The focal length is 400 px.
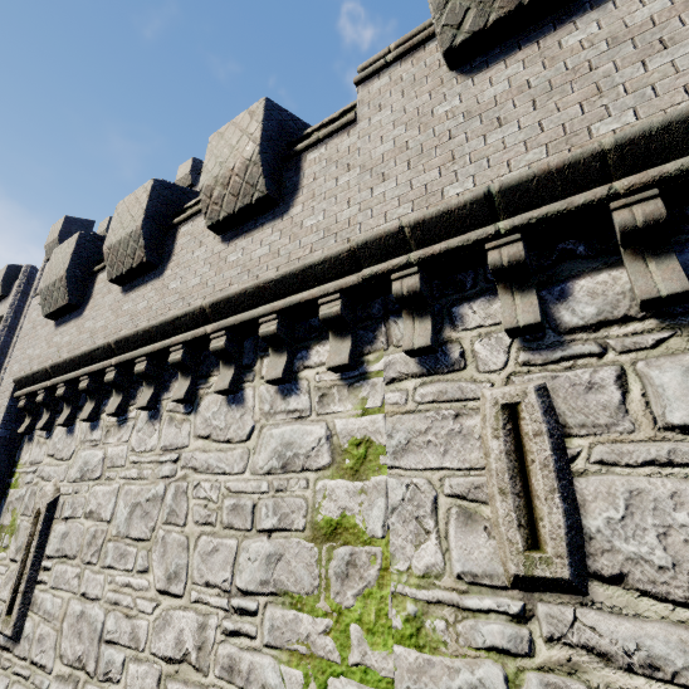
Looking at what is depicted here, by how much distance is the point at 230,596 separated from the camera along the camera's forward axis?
4.70 m

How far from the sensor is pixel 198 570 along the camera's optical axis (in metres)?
5.11

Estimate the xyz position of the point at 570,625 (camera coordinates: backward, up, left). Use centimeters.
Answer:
(-295, -196, -157)

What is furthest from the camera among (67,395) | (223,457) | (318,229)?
(67,395)

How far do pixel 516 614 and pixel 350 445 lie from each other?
2.01 metres

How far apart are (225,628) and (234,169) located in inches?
234

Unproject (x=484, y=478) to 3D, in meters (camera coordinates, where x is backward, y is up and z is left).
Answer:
(-3.55, -1.14, -1.20)

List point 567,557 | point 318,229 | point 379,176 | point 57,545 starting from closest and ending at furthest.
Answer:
point 567,557 < point 379,176 < point 318,229 < point 57,545

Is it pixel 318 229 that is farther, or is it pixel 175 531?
pixel 175 531

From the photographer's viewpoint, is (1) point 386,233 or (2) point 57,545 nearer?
(1) point 386,233

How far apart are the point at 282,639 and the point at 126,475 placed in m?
3.95

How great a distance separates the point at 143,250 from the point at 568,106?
6.71 meters

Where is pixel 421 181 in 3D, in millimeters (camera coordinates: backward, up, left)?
(-4337, 1785, -837)

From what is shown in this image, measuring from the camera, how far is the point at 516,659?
10.0 ft

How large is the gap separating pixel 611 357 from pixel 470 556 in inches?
78.0

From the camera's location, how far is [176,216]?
7.74 metres

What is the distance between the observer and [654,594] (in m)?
2.76

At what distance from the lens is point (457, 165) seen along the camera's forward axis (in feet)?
13.6

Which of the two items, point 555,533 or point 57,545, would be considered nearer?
point 555,533

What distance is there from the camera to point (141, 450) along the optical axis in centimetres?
663

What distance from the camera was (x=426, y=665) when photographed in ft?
11.0

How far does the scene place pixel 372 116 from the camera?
17.0 ft

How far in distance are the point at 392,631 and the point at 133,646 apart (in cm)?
387
